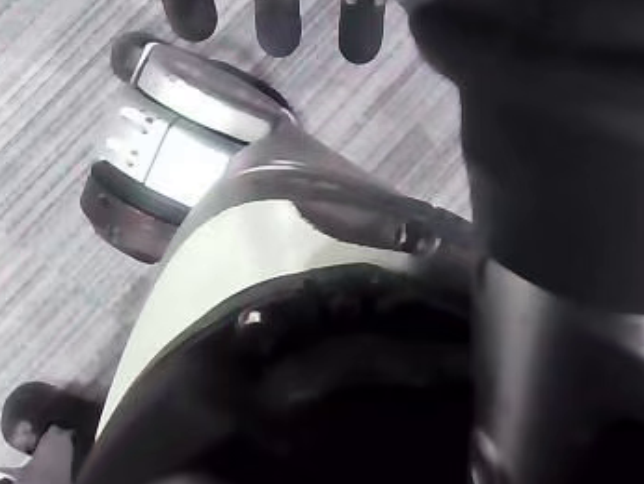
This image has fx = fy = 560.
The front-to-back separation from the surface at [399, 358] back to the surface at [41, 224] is 47cm.
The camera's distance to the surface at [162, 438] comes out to 13cm.
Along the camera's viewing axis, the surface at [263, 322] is 14cm out.
